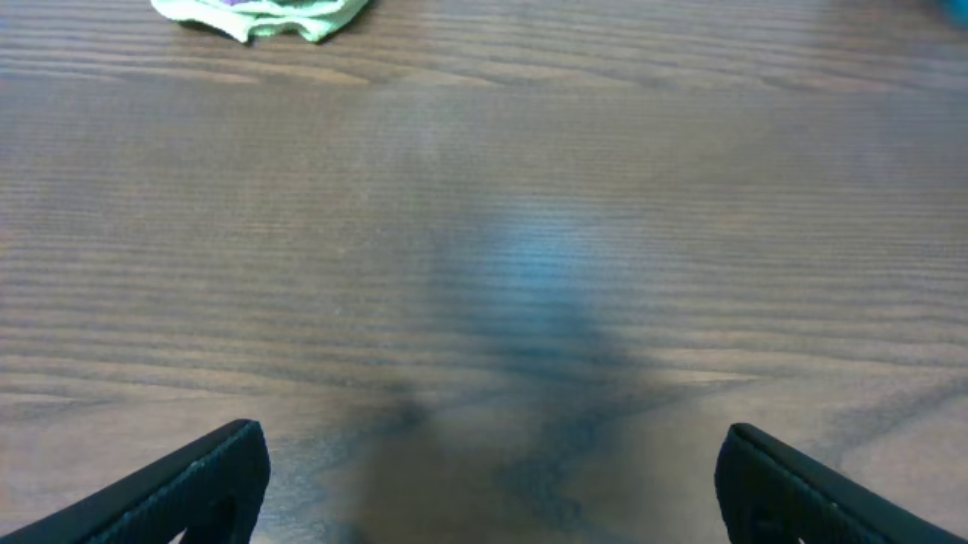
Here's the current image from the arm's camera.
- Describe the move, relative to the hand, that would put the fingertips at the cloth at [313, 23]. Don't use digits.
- Left ten centimetres, up eight centimetres and forward twenty-five centimetres
